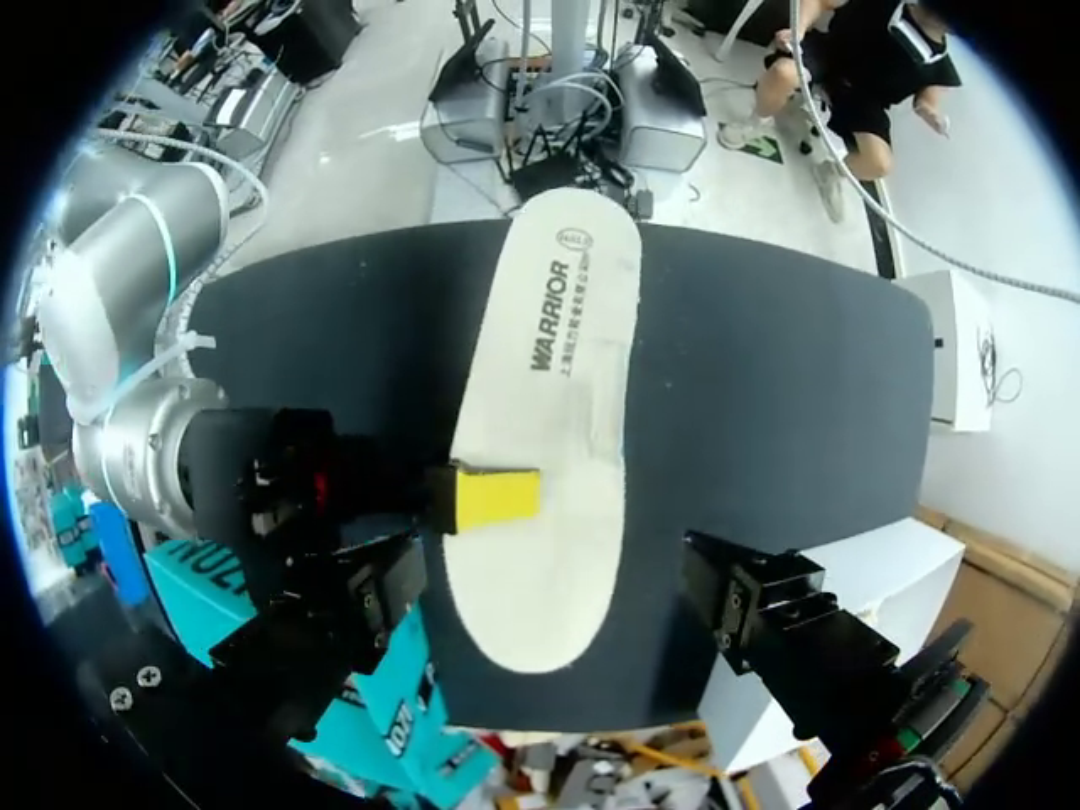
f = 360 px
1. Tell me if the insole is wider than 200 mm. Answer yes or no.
no
